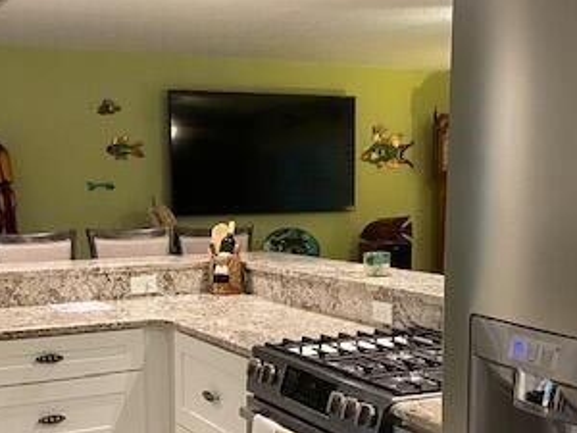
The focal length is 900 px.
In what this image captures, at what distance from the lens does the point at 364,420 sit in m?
2.02

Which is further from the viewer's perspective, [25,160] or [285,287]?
[25,160]

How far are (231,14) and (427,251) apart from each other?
371cm

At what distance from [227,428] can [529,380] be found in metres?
1.74

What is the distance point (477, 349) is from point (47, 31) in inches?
197

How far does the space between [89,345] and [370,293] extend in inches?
40.3

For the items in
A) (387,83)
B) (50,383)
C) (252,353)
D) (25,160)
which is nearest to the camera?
(252,353)

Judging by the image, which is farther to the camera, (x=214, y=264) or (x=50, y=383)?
(x=214, y=264)

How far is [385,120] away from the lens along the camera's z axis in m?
8.03

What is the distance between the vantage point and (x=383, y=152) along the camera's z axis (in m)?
6.91

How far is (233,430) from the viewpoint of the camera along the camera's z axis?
9.34 feet

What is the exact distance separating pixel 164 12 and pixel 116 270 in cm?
188

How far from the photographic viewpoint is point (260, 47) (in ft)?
22.1

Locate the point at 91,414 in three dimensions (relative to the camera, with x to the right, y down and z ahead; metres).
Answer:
(-0.72, 0.72, 3.22)

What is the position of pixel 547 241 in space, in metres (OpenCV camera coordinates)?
(0.35, 0.03, 1.22)

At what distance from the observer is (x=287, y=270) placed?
375 centimetres

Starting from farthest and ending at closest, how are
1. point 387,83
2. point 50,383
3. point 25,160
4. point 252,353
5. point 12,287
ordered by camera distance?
point 387,83 > point 25,160 > point 12,287 > point 50,383 > point 252,353

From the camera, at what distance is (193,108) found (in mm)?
7019

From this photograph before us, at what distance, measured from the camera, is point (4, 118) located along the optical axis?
641cm

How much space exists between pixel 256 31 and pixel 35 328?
3359mm

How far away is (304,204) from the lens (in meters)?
7.59

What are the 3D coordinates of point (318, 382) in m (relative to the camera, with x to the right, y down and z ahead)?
(0.07, 0.42, 2.25)

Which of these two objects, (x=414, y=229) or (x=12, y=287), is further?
(x=414, y=229)
